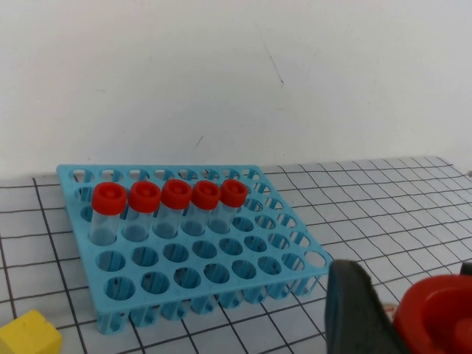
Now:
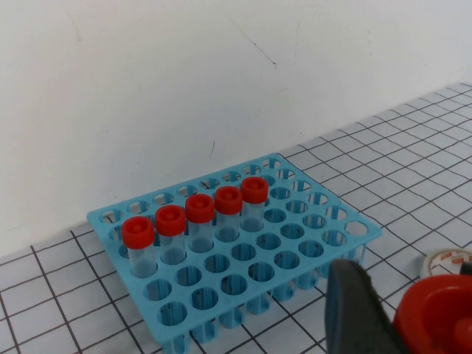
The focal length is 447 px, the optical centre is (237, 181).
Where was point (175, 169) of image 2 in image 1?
[157, 151]
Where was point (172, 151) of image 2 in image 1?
[159, 132]
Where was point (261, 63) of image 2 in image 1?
[270, 77]
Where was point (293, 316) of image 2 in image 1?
[233, 325]
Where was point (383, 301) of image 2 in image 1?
[320, 334]
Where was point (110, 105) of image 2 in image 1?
[116, 68]
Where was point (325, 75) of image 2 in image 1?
[324, 109]
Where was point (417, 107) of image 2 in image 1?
[394, 166]
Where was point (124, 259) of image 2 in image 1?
[84, 221]
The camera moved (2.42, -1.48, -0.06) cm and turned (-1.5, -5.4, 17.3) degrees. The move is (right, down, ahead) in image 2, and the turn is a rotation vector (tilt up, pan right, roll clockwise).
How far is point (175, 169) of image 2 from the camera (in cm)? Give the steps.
In image 1: (157, 151)
Lens distortion: small
With the camera's turn undone = (157, 151) rotated by (1.5, 5.4, -17.3) degrees = (192, 158)
Disparity in x = 192 − 175 = 17 px
Pixels from centre = 192 − 237 = -45 px
Depth = (focal length × move right − pixels from centre × move ahead) / disparity = (447 × 2.42 − (-45) × (-0.06)) / 17 = (1081.74 − 2.7) / 17 = 1079.04 / 17 = 63.5 cm
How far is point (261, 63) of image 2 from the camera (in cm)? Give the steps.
In image 1: (270, 77)
Lens distortion: small
With the camera's turn undone = (270, 77) rotated by (1.5, 5.4, -17.3) degrees = (278, 52)
Disparity in x = 278 − 261 = 17 px
Pixels from centre = 278 − 237 = 41 px
Depth = (focal length × move right − pixels from centre × move ahead) / disparity = (447 × 2.42 − 41 × (-0.06)) / 17 = (1081.74 − (-2.46)) / 17 = 1084.2 / 17 = 63.8 cm
